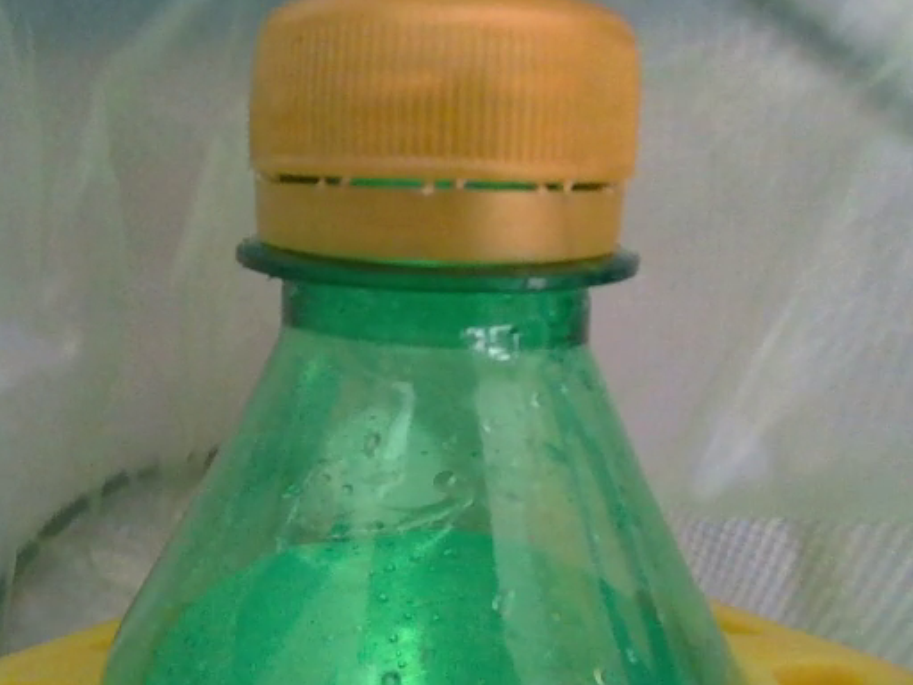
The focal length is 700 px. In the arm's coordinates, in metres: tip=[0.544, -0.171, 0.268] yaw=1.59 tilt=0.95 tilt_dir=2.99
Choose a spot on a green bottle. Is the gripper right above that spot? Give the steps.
Green bottle: at (425, 575)
Going straight down, the gripper lands at: (419, 638)
Offset right in the image ≈ -0.008 m
Offset up in the image ≈ 0.000 m
Image right, in the arm's axes = (cos(yaw), sin(yaw)) = (cos(1.59), sin(1.59)) = (-0.019, 1.000)
Image up, in the arm's axes = (-sin(yaw), cos(yaw)) = (-1.000, -0.019)
Move = offset right * image right + offset up * image up = -0.008 * (-0.019, 1.000) + 0.000 * (-1.000, -0.019) = (0.000, -0.008) m
Target = tip + move = (0.544, -0.171) + (0.000, -0.008) = (0.544, -0.179) m
Length of the move = sqrt(0.000^2 + (-0.008)^2) = 0.008 m
Lined up (within 0.02 m)? 0.008 < 0.02, so yes
